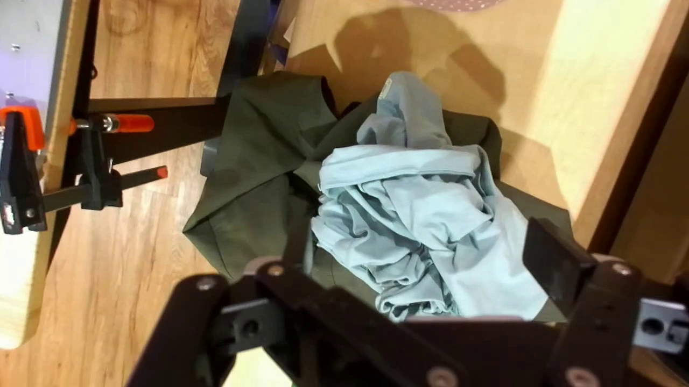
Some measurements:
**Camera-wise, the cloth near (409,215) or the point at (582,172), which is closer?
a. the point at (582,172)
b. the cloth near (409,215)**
b

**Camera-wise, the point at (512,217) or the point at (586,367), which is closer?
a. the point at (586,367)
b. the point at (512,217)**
a

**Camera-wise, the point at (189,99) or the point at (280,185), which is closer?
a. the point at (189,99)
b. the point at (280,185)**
b

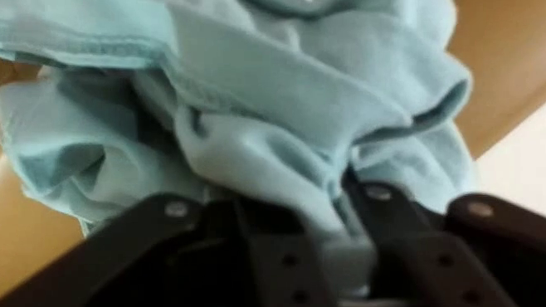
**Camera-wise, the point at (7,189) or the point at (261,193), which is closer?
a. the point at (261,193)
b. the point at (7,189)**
a

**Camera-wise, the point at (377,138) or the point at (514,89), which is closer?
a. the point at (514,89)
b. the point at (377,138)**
b

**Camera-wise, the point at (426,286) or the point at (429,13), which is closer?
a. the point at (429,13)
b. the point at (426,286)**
b

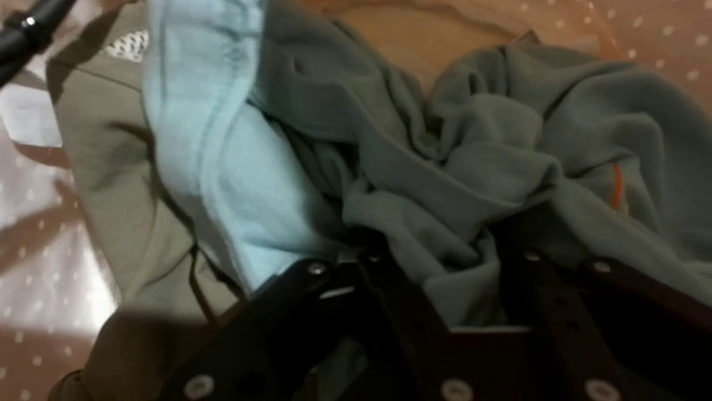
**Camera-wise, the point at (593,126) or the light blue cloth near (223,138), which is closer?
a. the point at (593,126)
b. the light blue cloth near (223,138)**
b

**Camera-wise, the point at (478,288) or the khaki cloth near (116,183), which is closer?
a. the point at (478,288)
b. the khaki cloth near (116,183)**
a

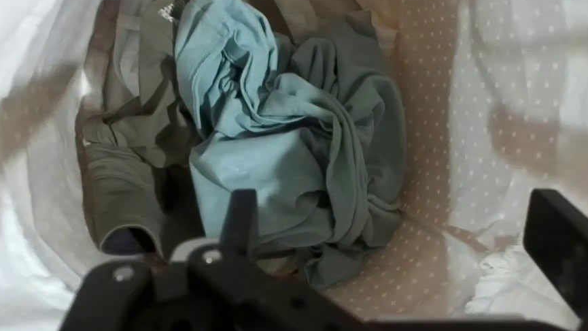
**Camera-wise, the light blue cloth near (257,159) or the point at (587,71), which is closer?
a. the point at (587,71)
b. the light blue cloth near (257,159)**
a

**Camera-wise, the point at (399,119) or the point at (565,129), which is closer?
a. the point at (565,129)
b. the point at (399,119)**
a

